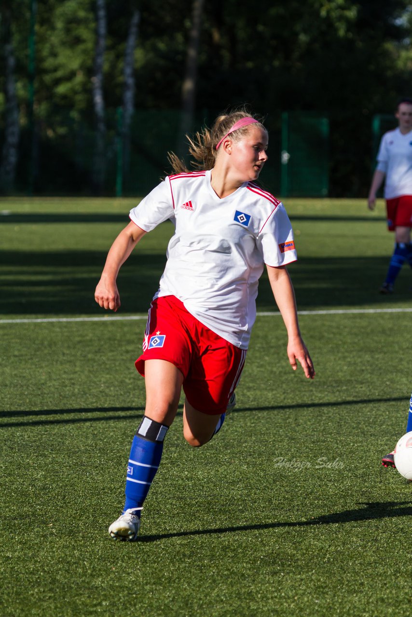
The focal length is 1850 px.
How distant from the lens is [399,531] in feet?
25.6

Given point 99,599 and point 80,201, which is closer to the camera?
point 99,599

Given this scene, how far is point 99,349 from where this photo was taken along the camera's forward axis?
16.0m

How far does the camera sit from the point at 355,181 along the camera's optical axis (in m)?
74.7

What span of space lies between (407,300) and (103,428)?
11942 millimetres

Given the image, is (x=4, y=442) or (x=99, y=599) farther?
(x=4, y=442)

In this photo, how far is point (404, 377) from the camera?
14.1 meters

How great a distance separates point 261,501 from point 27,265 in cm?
1973

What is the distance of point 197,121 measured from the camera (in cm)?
7287

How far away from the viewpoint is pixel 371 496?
8.70m

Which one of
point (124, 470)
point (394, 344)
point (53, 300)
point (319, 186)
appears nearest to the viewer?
point (124, 470)

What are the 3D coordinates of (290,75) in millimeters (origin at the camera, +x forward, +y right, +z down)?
(79437, 3609, -9978)

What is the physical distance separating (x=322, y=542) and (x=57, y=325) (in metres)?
11.0

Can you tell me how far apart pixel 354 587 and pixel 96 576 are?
36.9 inches

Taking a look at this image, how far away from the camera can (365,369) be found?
1463 cm

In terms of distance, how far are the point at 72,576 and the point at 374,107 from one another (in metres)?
72.2

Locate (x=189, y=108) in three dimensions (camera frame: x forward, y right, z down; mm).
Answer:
(79437, -713, -8593)

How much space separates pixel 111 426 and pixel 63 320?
789 cm

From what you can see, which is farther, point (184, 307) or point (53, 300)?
point (53, 300)

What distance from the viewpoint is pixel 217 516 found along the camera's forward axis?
318 inches

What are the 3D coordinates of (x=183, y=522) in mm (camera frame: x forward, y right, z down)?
(7930, -96, 916)

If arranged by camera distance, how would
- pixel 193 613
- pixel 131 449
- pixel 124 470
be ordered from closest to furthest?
pixel 193 613
pixel 131 449
pixel 124 470

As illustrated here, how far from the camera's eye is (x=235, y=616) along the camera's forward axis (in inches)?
241
